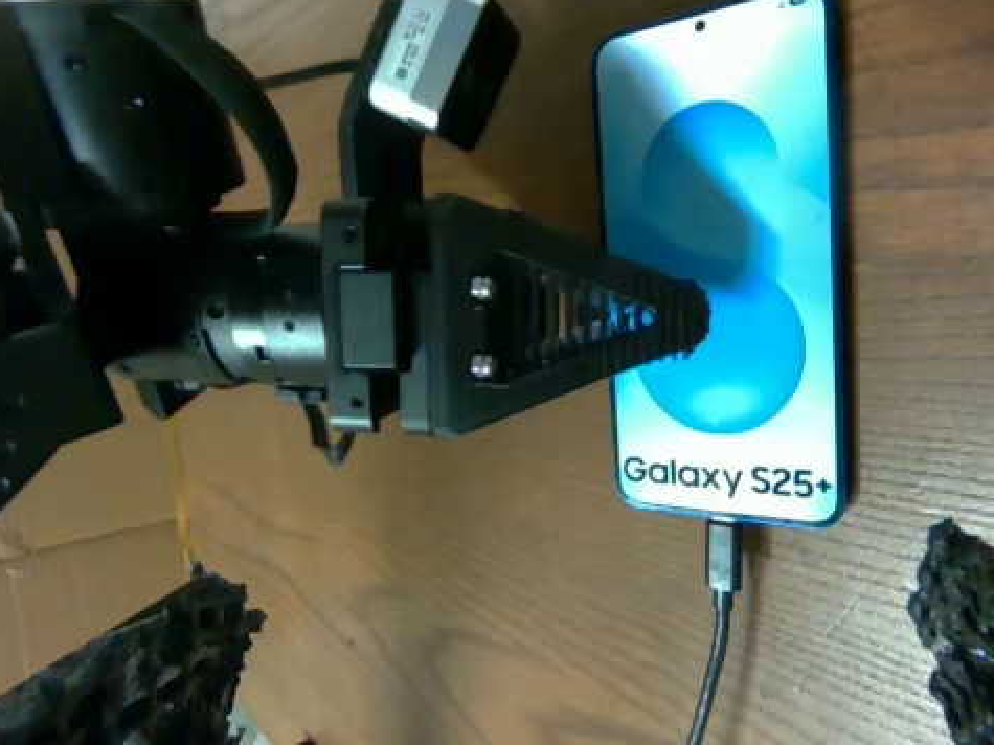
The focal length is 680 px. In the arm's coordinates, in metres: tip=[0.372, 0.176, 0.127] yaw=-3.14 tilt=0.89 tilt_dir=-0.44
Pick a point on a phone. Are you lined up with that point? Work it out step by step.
Phone: pixel (718, 86)
Where the gripper would land if lowered vertically: (927, 467)
Gap right in the image: about -0.060 m
Gap up in the image: about 0.111 m
Image right, in the arm's axes = (cos(yaw), sin(yaw)) = (cos(-3.14), sin(-3.14)) = (-1.000, -0.002)
Image up, in the arm's axes = (-sin(yaw), cos(yaw)) = (0.002, -1.000)
Move = gap right * image right + gap up * image up = -0.060 * (-1.000, -0.002) + 0.111 * (0.002, -1.000) = (0.060, -0.111) m
New position = tip + move = (0.372, 0.176) + (0.060, -0.111) = (0.432, 0.065) m
Distance to move = sqrt(0.060^2 + (-0.111)^2) = 0.126 m
Lined up (within 0.02 m)? 0.126 >= 0.02, so no
